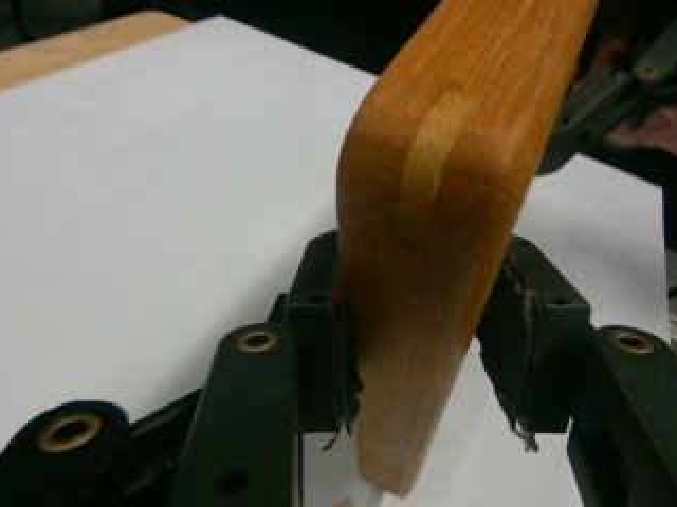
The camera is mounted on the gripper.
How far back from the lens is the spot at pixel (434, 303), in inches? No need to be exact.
3 in
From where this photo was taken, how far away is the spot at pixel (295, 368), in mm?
68 mm
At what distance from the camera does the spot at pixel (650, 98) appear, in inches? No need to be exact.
6 in
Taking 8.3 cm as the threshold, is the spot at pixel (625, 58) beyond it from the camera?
yes
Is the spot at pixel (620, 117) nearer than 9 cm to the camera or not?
no
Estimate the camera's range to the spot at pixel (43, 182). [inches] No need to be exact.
12 in
